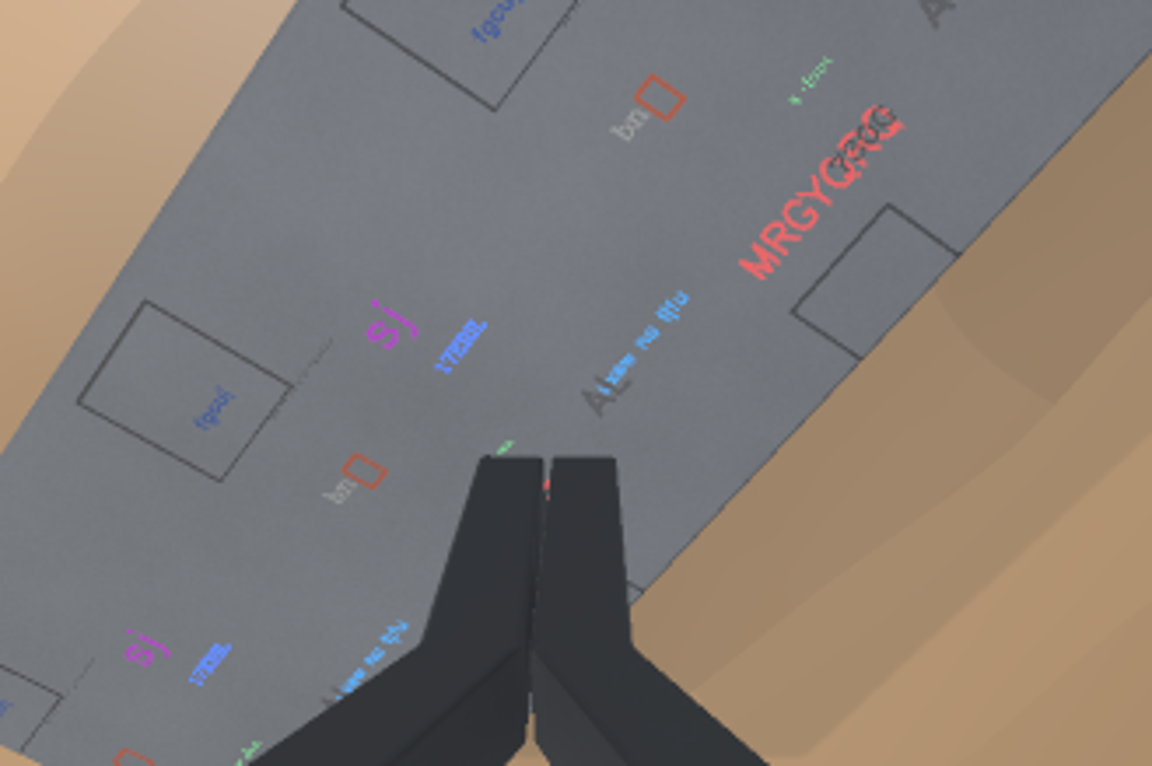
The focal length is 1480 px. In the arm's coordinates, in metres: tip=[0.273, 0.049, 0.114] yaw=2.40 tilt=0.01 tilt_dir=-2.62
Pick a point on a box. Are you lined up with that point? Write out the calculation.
Box: at (540, 201)
Spot straight below the gripper: (576, 250)
Offset right in the image ≈ -0.005 m
Offset up in the image ≈ 0.007 m
Image right, in the arm's axes = (cos(yaw), sin(yaw)) = (cos(2.40), sin(2.40)) = (-0.737, 0.675)
Image up, in the arm's axes = (-sin(yaw), cos(yaw)) = (-0.675, -0.737)
Move = offset right * image right + offset up * image up = -0.005 * (-0.737, 0.675) + 0.007 * (-0.675, -0.737) = (-0.001, -0.009) m
Goal = tip + move = (0.273, 0.049) + (-0.001, -0.009) = (0.272, 0.040) m
Length of the move = sqrt((-0.001)^2 + (-0.009)^2) = 0.009 m
Lined up (within 0.02 m)? 0.009 < 0.02, so yes
